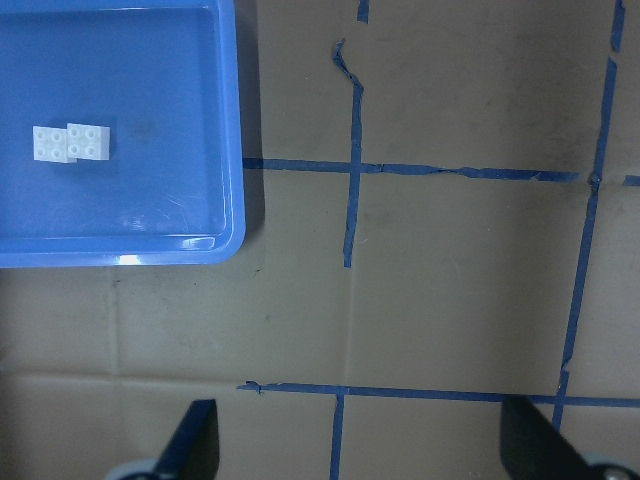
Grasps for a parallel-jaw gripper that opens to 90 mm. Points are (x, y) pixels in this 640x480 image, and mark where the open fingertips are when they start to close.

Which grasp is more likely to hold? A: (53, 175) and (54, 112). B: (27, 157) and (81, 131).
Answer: A

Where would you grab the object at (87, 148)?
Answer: [[74, 114], [77, 173]]

